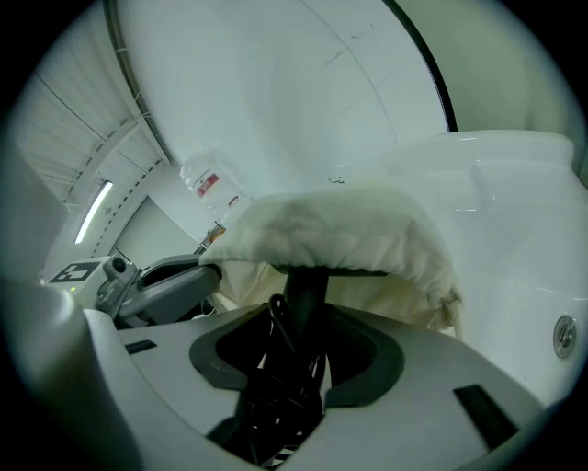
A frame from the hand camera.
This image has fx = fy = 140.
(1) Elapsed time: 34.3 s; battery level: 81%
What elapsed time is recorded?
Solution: The recorded elapsed time is 34.3 s.
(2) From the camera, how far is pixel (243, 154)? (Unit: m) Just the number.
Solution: 0.564
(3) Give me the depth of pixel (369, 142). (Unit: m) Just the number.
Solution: 0.228
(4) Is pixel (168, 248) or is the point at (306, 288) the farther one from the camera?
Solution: pixel (168, 248)
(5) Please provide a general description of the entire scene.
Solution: The photograph is a wide-angle view with dark, rounded corners, showing a cream-coloured fabric-like object behind the pale body and dark central parts of a device. Smooth white surfaces fill much of the background, with a round metallic fitting at the right. On the left are a clear plastic item with a red label, a grey and white device, and a lit ceiling lamp.
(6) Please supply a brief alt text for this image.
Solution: Wrist-camera view of cream fabric near white surfaces
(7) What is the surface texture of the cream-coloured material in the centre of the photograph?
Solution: Soft and wrinkled
